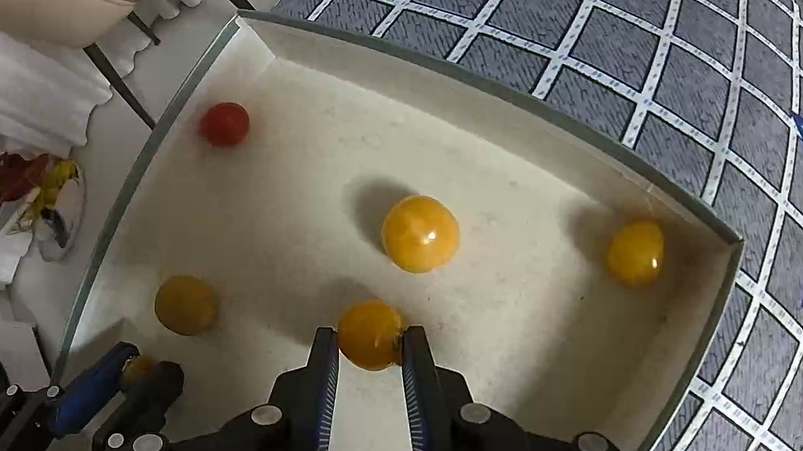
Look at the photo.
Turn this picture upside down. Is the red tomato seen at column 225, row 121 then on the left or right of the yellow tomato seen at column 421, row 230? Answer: right
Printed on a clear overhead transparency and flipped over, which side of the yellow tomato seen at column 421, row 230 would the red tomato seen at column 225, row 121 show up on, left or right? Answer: right
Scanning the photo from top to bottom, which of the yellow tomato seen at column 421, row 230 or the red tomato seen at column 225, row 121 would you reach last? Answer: the yellow tomato
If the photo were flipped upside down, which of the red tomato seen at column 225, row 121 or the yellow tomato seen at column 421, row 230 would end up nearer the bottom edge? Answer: the red tomato
